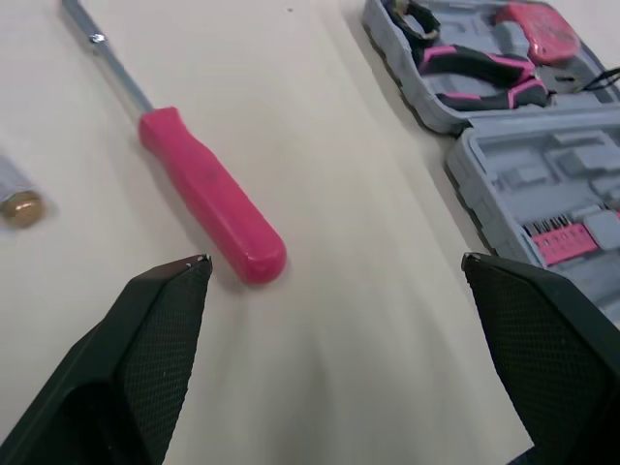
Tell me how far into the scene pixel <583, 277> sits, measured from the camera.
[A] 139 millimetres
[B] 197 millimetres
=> [B] 197 millimetres
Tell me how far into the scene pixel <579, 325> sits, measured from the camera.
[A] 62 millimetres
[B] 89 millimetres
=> [A] 62 millimetres
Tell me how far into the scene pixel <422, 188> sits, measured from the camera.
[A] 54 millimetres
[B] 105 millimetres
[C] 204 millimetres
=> [C] 204 millimetres
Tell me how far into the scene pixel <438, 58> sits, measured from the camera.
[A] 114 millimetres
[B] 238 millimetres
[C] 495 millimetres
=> [B] 238 millimetres
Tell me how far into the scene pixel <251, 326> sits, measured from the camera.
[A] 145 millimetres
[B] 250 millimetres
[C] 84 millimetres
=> [A] 145 millimetres
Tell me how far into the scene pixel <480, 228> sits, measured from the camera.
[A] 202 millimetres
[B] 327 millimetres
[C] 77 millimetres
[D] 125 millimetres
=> [A] 202 millimetres
